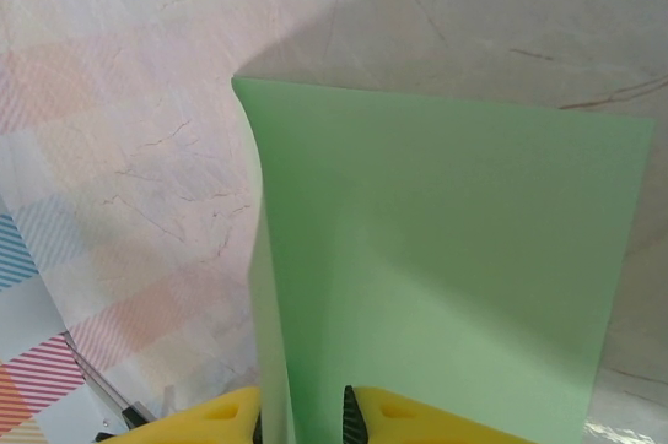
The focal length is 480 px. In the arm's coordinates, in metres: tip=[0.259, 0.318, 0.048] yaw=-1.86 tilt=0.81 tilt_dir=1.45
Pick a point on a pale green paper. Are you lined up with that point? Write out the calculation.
Pale green paper: pixel (450, 233)
Going straight down, the gripper lands at: (423, 312)
Gap right in the image ≈ 0.003 m
Gap up in the image ≈ 0.024 m
Image right, in the arm's axes = (cos(yaw), sin(yaw)) = (cos(-1.86), sin(-1.86)) = (-0.285, -0.958)
Image up, in the arm's axes = (-sin(yaw), cos(yaw)) = (0.958, -0.285)
Move = gap right · image right + gap up · image up = 0.003 · (-0.285, -0.958) + 0.024 · (0.958, -0.285) = (0.022, -0.010) m
Target = tip + move = (0.259, 0.318) + (0.022, -0.010) = (0.281, 0.308) m
Length of the move = √(0.022² + (-0.010)²) = 0.024 m
Lined up (within 0.02 m)? 0.024 ≥ 0.02, so no
